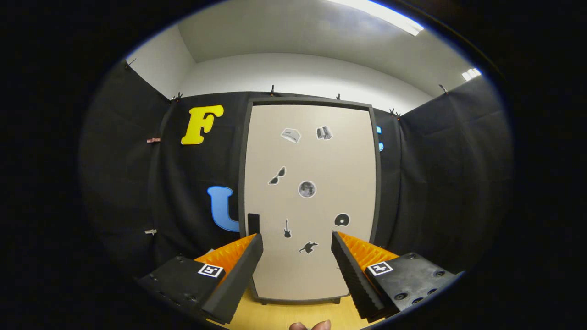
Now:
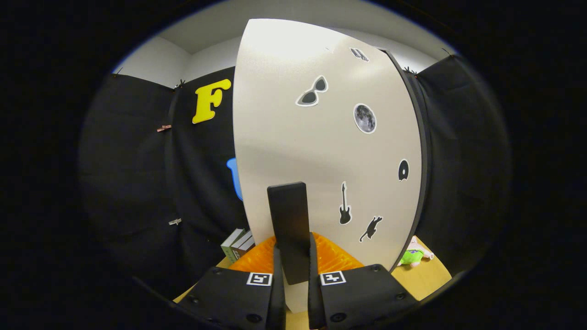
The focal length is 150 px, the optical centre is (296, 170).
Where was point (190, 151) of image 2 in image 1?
[174, 169]
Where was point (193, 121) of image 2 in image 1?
[182, 141]
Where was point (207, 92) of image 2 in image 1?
[200, 114]
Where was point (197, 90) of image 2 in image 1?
[191, 110]
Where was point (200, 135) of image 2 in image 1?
[185, 157]
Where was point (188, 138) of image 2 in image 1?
[173, 156]
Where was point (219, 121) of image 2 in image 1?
[205, 147]
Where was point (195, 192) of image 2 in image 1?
[173, 209]
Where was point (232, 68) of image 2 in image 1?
[228, 95]
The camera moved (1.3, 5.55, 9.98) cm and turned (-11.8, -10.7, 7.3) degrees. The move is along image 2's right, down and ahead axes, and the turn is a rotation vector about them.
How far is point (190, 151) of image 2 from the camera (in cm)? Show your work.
Same point in image 1: (174, 169)
Lens distortion: too large to triangulate
Estimated depth ≈ 72.7 cm
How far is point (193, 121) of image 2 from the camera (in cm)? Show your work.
Same point in image 1: (182, 141)
Lens distortion: too large to triangulate
Estimated depth ≈ 73.2 cm
